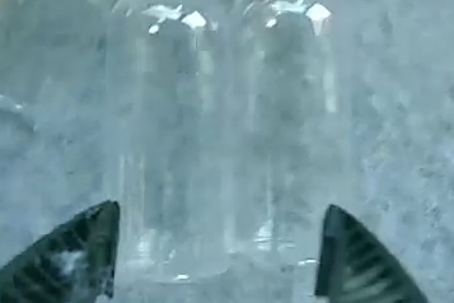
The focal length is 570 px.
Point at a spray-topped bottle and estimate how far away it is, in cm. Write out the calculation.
Position in the image: (286, 106)
Endpoints: (229, 99), (339, 97)
Apparent span = √((339 - 229)² + (99 - 97)²) = 110 px
True span ≈ 4.3 cm
Depth = focal length × true span / apparent span = 570 × 4.3 / 110 = 22.3 cm
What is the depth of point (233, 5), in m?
0.22
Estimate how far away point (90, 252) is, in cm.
10.9
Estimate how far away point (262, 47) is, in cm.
21.7
